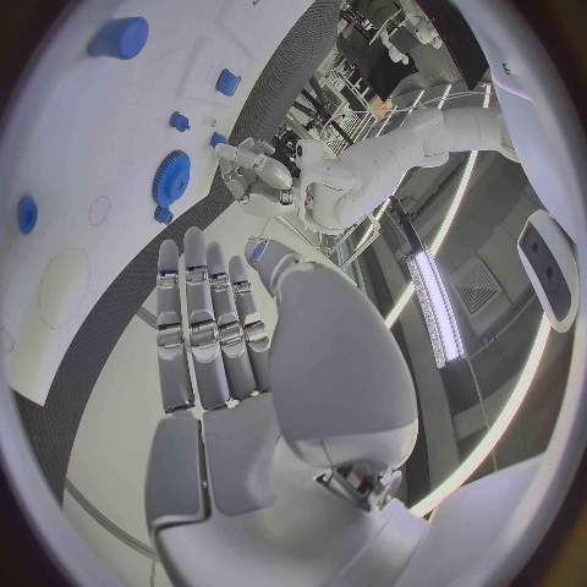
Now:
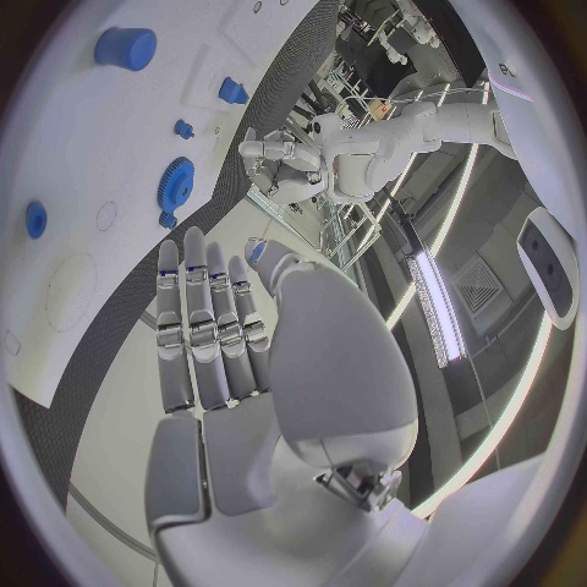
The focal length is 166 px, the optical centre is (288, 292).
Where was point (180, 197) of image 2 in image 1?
[175, 191]
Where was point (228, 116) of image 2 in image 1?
[225, 109]
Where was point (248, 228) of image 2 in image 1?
[247, 224]
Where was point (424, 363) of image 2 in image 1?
[423, 363]
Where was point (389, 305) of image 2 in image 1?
[388, 304]
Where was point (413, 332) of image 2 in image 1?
[412, 332]
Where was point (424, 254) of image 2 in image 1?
[424, 254]
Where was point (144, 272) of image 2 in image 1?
[140, 267]
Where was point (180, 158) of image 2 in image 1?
[175, 151]
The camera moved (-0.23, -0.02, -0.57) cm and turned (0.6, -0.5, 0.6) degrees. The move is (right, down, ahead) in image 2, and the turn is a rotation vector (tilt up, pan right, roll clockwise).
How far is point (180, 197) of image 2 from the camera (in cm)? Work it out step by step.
Match in image 1: (175, 191)
Lens distortion: too large to triangulate
Depth ~ 17.1 cm
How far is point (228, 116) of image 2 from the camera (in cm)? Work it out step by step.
Match in image 1: (225, 109)
Lens distortion: too large to triangulate
Depth ~ 18.6 cm
